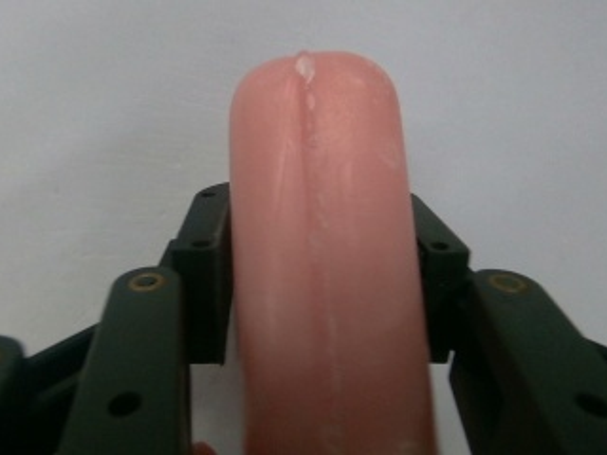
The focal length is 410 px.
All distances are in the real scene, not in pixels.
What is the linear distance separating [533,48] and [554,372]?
0.386 feet

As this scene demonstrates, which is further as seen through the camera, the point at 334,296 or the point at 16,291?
the point at 16,291

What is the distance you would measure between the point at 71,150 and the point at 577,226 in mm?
150

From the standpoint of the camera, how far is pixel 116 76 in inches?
4.65

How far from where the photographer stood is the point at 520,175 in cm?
12.8

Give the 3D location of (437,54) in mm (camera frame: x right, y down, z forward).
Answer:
(42, -55, 132)

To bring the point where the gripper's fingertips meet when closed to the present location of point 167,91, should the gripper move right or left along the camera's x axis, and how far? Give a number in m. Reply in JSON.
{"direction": "left", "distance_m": 0.038}

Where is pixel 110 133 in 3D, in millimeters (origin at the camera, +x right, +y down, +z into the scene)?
(-55, -27, 115)

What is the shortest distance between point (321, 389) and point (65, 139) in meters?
0.10

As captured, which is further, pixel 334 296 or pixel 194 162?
pixel 194 162

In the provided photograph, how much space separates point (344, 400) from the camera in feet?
0.20

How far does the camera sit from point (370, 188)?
0.215ft

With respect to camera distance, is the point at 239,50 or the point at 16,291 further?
the point at 239,50

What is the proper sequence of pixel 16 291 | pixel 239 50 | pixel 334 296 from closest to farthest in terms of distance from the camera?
pixel 334 296 → pixel 16 291 → pixel 239 50

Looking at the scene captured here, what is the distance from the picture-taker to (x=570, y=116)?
134 millimetres

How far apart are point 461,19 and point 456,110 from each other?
3.2 cm

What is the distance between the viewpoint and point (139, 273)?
0.247 ft

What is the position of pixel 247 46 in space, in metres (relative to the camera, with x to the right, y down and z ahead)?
(-0.017, -0.055, 0.125)

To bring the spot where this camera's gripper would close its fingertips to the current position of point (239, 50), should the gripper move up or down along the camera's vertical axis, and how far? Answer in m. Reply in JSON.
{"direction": "up", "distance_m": 0.050}

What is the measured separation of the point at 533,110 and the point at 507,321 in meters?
0.09

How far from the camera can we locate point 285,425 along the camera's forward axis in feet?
0.20

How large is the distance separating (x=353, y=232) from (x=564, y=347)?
3.5 cm

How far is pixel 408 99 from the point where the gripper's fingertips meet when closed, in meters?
0.05

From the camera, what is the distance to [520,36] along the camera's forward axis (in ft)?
0.45

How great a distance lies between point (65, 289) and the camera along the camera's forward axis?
105mm

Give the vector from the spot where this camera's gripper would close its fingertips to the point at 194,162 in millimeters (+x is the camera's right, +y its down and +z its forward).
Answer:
(-29, -14, 8)

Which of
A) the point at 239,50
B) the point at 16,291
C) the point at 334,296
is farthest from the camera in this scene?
the point at 239,50
